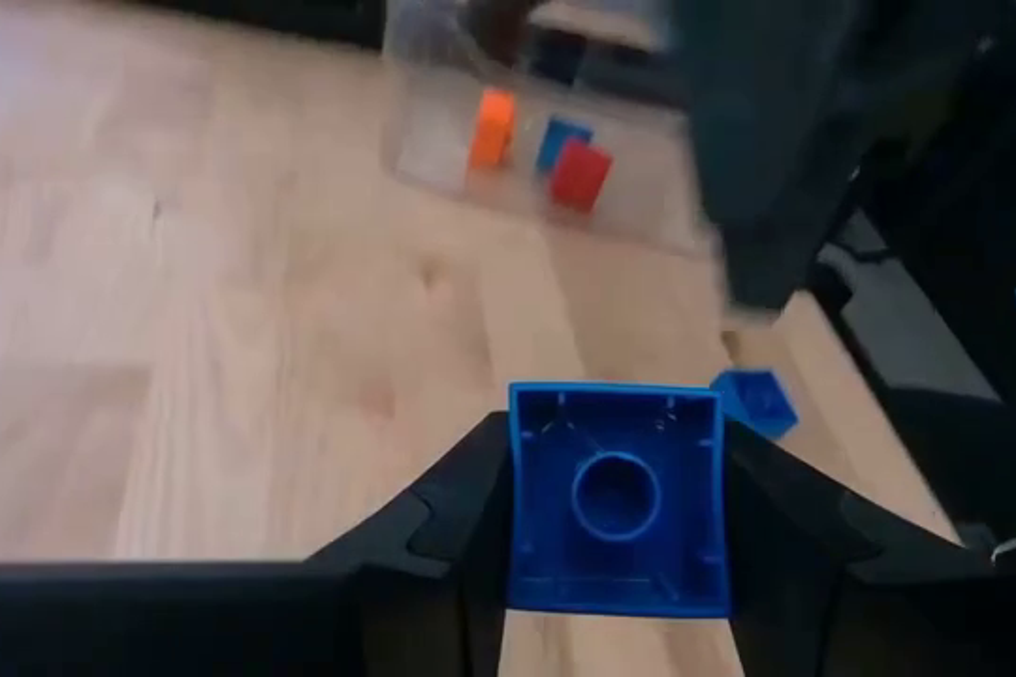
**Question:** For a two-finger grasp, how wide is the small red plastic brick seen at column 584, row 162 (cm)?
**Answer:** 3.1

